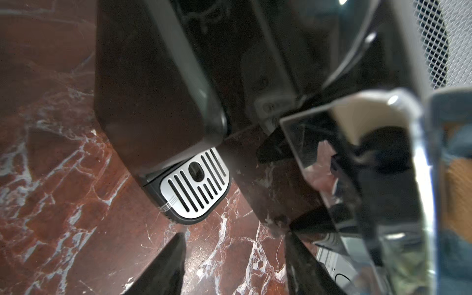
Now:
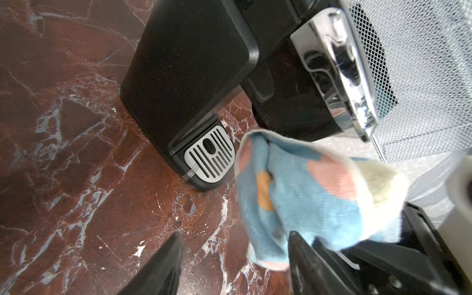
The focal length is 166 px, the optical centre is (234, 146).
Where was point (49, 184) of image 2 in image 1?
[20, 233]
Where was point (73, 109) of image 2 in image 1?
[43, 140]
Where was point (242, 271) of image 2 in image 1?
[237, 290]
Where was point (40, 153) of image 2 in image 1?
[6, 200]
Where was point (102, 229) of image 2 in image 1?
[85, 273]
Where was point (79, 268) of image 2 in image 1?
out of view
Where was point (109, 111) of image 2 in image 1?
[88, 134]
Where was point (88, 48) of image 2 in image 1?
[56, 53]
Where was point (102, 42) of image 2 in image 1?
[75, 43]
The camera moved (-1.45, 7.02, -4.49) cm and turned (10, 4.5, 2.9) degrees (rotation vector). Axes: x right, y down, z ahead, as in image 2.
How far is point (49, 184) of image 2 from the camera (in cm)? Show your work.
Same point in image 1: (20, 233)
Lens distortion: small, but non-square pixels can throw off triangulation
Depth ≈ 15.9 cm
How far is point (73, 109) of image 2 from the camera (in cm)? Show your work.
Same point in image 1: (43, 140)
Lens distortion: small
Corrected for the turn = (43, 140) rotated by (-10, -4.5, -2.9) degrees = (7, 181)
Shift in y = 181 - 109 = 72 px
Pixels from centre = 181 - 146 = 35 px
Depth = (focal length · move down - pixels from centre · move ahead) / shift = (166 · 7.02 - 35 · (-4.49)) / 72 = (1165.32 - (-157.15)) / 72 = 1322.47 / 72 = 18.4 cm
